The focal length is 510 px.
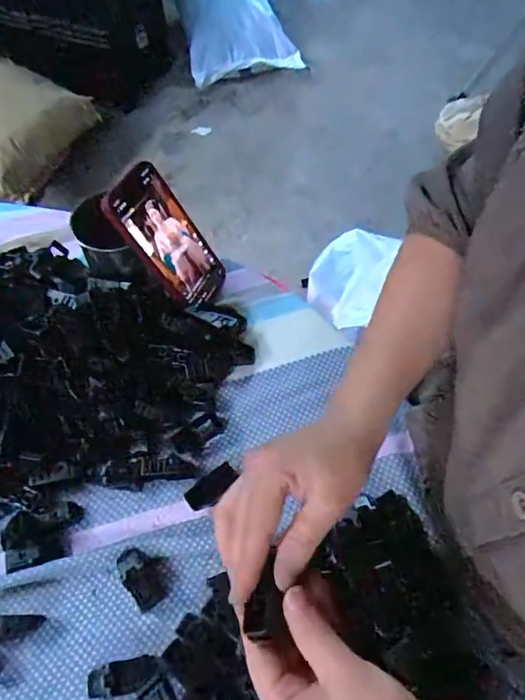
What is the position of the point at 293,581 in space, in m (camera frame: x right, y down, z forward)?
(0.017, 0.130, 0.288)

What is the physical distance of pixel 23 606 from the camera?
1.383 feet

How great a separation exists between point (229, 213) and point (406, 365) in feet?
5.55

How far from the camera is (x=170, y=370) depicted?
20.20 inches

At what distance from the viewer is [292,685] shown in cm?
26.6

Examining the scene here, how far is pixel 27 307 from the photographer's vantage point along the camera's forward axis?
52.2 centimetres

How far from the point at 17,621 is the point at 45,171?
67.87 inches

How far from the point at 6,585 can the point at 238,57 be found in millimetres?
2220

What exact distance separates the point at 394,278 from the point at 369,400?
10.2cm

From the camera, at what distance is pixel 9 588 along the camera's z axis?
1.392ft

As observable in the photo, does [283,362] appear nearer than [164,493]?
No

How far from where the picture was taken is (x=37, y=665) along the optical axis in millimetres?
403

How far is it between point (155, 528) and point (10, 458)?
0.483ft

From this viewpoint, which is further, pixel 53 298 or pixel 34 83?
pixel 34 83

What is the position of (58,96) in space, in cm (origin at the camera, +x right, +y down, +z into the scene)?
(-78.9, -97.6, 190.2)

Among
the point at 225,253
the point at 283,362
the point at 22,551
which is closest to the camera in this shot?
the point at 22,551

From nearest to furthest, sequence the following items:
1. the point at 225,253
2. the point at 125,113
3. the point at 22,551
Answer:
1. the point at 22,551
2. the point at 225,253
3. the point at 125,113

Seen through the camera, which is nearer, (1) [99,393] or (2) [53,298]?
(1) [99,393]

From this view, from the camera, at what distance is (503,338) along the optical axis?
25.0cm

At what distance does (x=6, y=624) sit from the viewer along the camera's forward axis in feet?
1.36

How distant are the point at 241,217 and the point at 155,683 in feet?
5.68

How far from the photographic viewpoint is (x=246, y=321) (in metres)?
0.56

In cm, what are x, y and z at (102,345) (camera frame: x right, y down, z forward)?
(-15.9, -0.5, 49.8)
